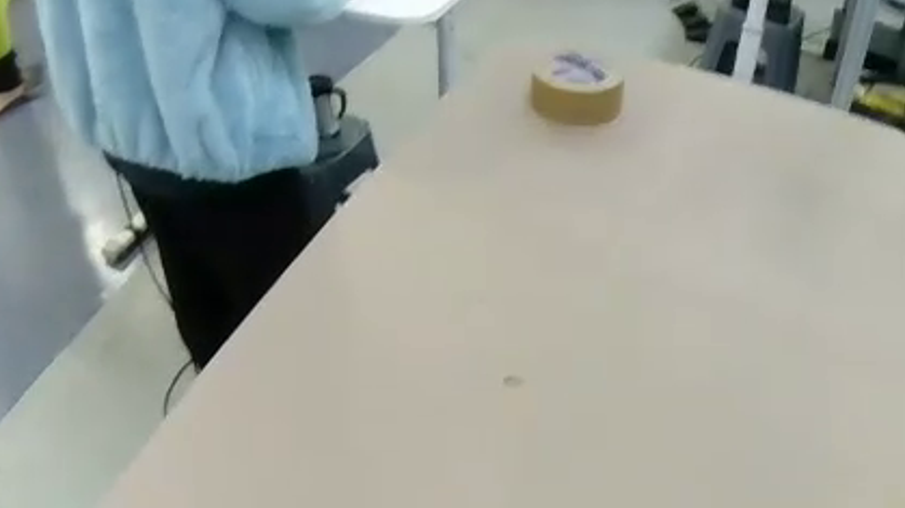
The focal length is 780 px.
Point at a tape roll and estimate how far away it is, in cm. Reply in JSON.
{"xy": [577, 91], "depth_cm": 82.7}
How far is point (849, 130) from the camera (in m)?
0.897
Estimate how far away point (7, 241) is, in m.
2.078
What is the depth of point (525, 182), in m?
0.794
